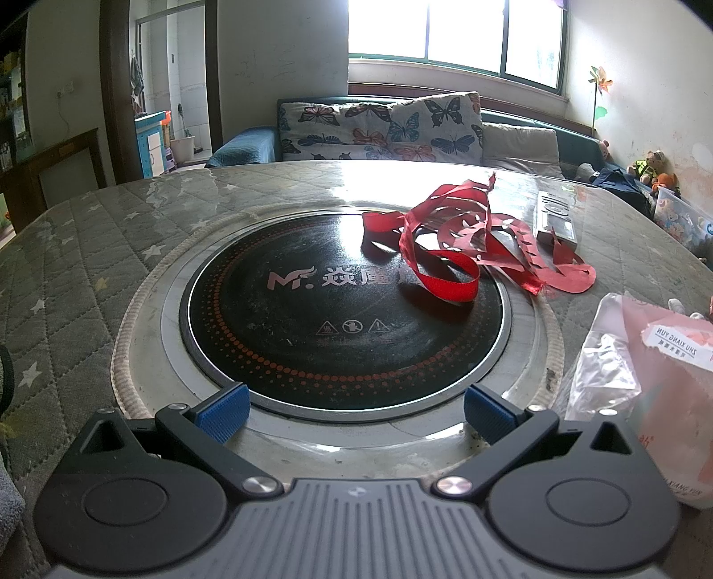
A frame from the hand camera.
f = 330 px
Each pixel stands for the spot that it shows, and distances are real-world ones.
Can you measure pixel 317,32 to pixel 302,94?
~0.41 m
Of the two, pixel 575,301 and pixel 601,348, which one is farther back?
pixel 575,301
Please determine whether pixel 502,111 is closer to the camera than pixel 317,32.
no
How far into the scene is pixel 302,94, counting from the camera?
~1.62 m
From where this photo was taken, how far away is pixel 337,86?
~1.62 m
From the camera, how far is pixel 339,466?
~0.13 m
